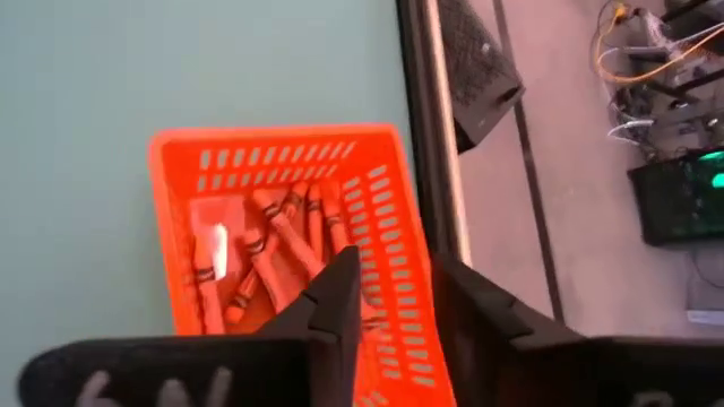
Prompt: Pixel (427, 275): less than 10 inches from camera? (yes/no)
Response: yes

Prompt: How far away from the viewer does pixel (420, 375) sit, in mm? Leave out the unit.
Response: 191

